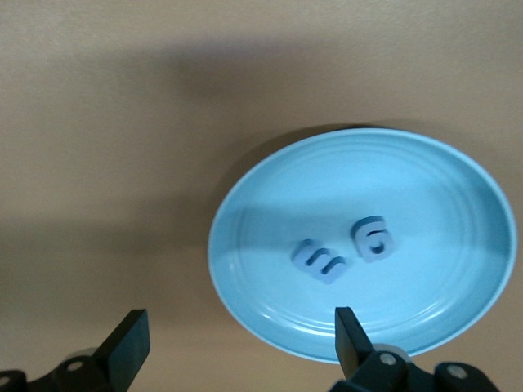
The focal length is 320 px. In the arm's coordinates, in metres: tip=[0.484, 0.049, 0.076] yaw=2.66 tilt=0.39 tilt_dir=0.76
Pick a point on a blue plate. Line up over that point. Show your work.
Blue plate: at (337, 183)
Where the gripper would land: (260, 232)
Offset right in the image ≈ 0.050 m
Offset up in the image ≈ 0.041 m
Image right, in the arm's axes = (cos(yaw), sin(yaw)) = (cos(2.66), sin(2.66)) = (-0.886, 0.463)
Image up, in the arm's axes = (-sin(yaw), cos(yaw)) = (-0.463, -0.886)
Move = offset right · image right + offset up · image up = 0.050 · (-0.886, 0.463) + 0.041 · (-0.463, -0.886) = (-0.063, -0.013) m
Target = tip + move = (0.484, 0.049) + (-0.063, -0.013) = (0.421, 0.036) m
Length of the move = √((-0.063)² + (-0.013)²) = 0.064 m
Lined up before the move (within 0.02 m)? 0.064 ≥ 0.02, so no
